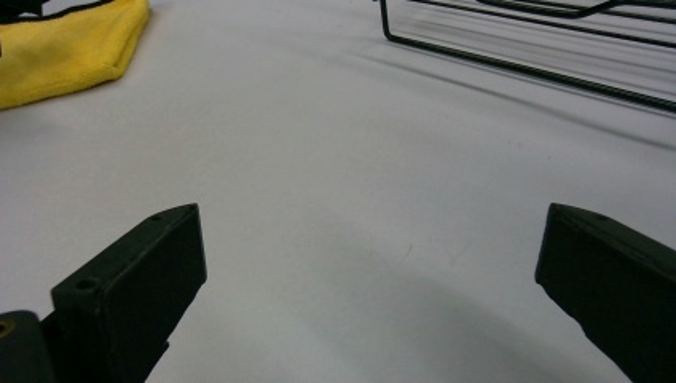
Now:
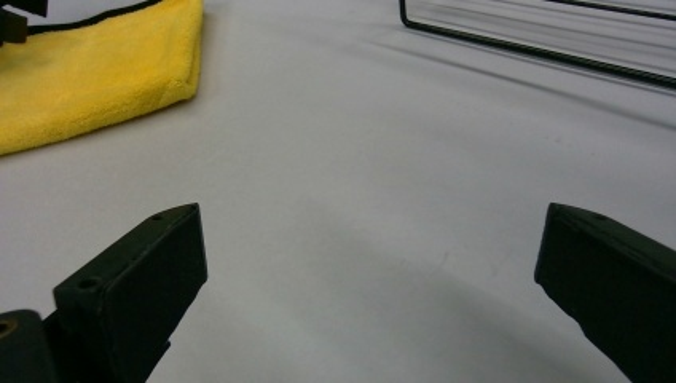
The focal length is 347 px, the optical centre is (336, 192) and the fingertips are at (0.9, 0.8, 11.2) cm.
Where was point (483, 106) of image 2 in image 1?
[458, 114]
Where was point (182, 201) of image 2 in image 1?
[180, 201]
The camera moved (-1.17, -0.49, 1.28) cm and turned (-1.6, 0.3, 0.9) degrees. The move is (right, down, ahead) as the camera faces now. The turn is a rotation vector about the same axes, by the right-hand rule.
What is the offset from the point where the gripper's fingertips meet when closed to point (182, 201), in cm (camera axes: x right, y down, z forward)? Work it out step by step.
Same point in image 1: (180, 201)
Lens distortion: small
With the camera's turn undone = (180, 201) rotated by (1.6, -0.3, -0.9) degrees = (178, 194)
Disparity in y = 194 - 201 = -7 px, too small to triangulate
Depth: about 18.7 cm
Right of the camera = (x - centre x) * depth / focal length = (182 - 336) * 18.7 / 347 = -8.3 cm
Down from the camera = (y - centre y) * depth / focal length = (201 - 192) * 18.7 / 347 = 0.5 cm
From the fingertips = (right, down, depth) - fingertips = (-8.3, 0.5, 18.7) - (0.9, 0.8, 11.2) = (-9.2, -0.3, 7.5) cm
Is that point where the fingertips would close? no
